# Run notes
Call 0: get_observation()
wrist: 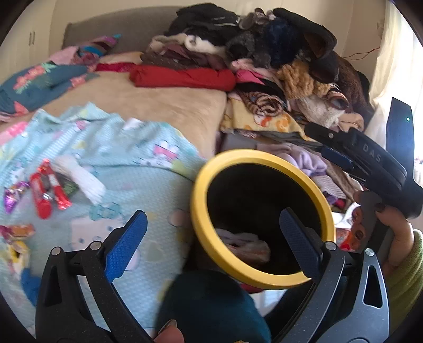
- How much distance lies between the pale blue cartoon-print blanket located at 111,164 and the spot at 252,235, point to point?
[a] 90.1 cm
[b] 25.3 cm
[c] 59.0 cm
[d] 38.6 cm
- [d] 38.6 cm
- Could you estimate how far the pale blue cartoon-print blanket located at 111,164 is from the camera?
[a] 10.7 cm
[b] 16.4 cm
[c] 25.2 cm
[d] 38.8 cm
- [c] 25.2 cm
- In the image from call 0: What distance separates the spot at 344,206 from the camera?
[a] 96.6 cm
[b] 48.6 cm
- [b] 48.6 cm
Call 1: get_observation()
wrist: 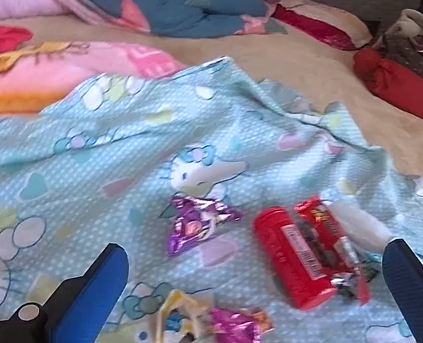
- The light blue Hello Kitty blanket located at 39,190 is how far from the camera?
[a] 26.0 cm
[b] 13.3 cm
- [a] 26.0 cm
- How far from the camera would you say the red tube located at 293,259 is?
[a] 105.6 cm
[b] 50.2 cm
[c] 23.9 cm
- [c] 23.9 cm
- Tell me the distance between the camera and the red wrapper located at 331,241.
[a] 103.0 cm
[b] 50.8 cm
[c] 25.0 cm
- [c] 25.0 cm
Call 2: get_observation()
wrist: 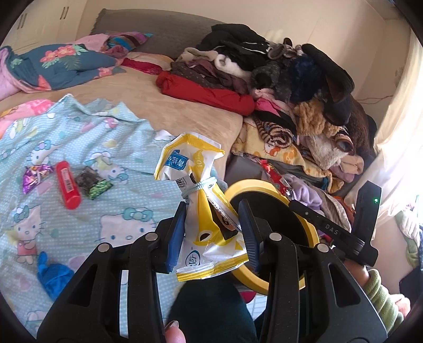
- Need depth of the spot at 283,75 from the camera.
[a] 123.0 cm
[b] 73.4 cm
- [b] 73.4 cm
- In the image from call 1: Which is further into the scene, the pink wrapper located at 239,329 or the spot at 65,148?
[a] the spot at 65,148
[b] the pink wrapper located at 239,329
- [a] the spot at 65,148
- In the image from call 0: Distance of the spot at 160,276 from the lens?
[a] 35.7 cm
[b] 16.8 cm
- [b] 16.8 cm
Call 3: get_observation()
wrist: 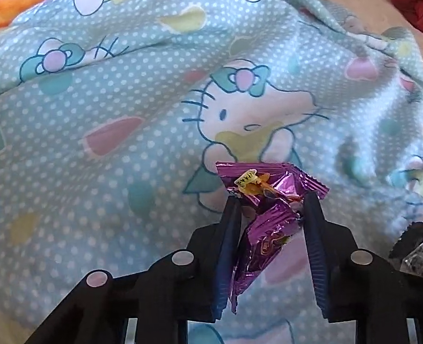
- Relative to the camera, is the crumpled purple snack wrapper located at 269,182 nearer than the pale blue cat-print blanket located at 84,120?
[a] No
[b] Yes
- [b] Yes
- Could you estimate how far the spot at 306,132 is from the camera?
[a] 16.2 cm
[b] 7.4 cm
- [a] 16.2 cm
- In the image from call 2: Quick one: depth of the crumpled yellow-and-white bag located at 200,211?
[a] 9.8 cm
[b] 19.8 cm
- [a] 9.8 cm
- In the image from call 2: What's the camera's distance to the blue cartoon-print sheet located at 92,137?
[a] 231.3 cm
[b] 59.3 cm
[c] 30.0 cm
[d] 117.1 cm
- [c] 30.0 cm
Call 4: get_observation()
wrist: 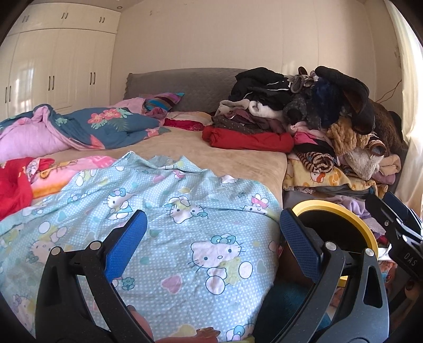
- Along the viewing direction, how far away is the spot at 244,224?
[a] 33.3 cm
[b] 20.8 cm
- [a] 33.3 cm
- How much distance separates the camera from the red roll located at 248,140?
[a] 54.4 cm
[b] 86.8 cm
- [b] 86.8 cm
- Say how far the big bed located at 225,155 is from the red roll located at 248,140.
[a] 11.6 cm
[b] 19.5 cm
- [b] 19.5 cm
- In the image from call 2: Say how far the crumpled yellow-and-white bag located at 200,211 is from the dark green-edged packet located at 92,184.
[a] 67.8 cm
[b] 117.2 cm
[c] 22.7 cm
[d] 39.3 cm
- [c] 22.7 cm
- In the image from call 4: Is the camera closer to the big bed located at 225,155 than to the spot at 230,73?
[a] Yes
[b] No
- [a] Yes
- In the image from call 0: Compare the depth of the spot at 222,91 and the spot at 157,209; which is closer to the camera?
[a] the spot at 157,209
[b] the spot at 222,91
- [a] the spot at 157,209
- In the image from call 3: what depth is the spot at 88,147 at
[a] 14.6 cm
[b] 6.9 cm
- [a] 14.6 cm
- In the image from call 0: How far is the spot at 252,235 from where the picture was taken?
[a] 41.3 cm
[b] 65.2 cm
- [a] 41.3 cm
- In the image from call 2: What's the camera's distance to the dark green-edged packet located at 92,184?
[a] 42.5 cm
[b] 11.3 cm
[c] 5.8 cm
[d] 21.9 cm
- [d] 21.9 cm
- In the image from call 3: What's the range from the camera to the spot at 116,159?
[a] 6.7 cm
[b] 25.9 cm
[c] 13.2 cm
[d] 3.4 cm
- [c] 13.2 cm
